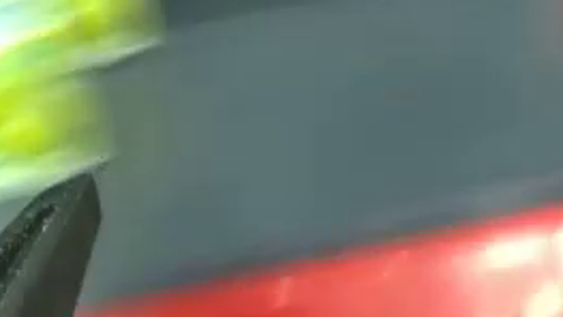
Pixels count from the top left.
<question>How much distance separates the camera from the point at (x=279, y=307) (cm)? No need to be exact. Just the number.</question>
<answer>19</answer>
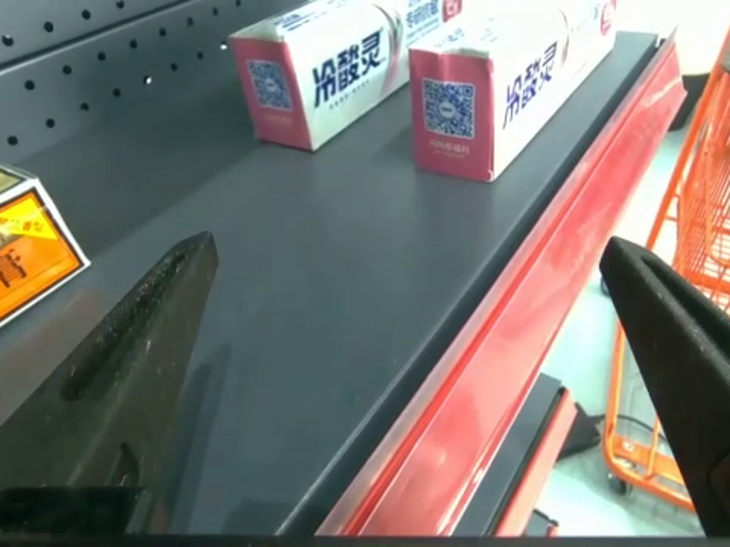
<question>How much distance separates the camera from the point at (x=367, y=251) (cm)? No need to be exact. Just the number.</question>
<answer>21</answer>
